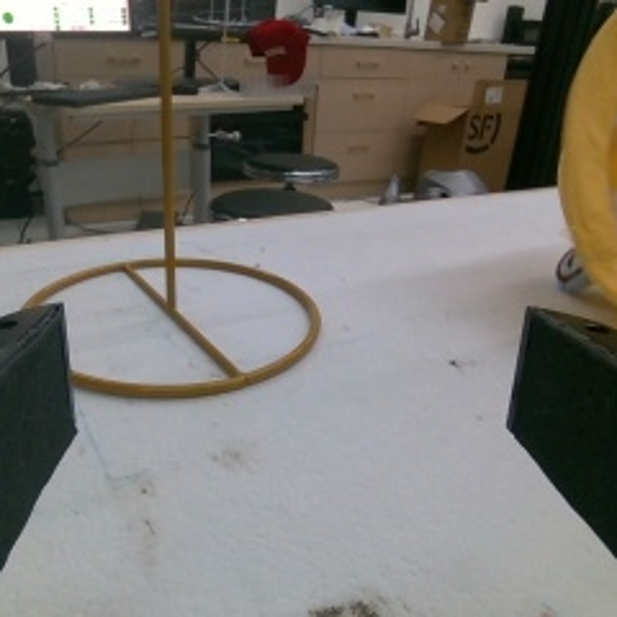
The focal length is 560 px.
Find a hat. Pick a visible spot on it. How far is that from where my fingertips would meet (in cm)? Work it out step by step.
Where the fingertips would meet: at (287, 339), depth: about 11.2 cm
Hat: at (276, 39), depth: about 170.4 cm
Ahead = object depth - fingertip depth = 170.4 - 11.2 = 159.2 cm
Right of the fingertips: about 11.8 cm
Down from the fingertips: about -82.4 cm
Distance = sqrt(ahead^2 + right^2 + down^2) = sqrt(159.2^2 + 11.8^2 + (-82.4)^2) = 179.6 cm
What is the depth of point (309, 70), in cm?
283.2
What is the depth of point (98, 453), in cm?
19.6
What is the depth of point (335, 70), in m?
2.88
